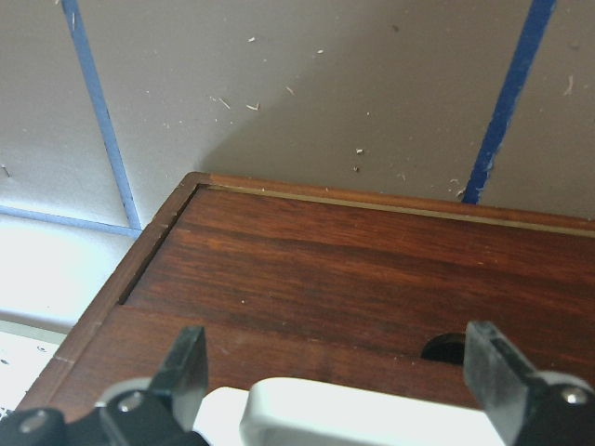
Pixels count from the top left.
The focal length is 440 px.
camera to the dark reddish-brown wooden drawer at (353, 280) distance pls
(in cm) I'd say 22.3 cm.
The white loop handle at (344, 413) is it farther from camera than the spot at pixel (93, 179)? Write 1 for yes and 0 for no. 0
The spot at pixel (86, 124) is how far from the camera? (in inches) Roughly 11.4 in from the viewpoint.
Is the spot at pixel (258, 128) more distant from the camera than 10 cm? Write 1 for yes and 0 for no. 1
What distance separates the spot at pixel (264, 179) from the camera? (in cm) Estimated at 28.4 cm.
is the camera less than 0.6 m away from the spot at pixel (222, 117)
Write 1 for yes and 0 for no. 1
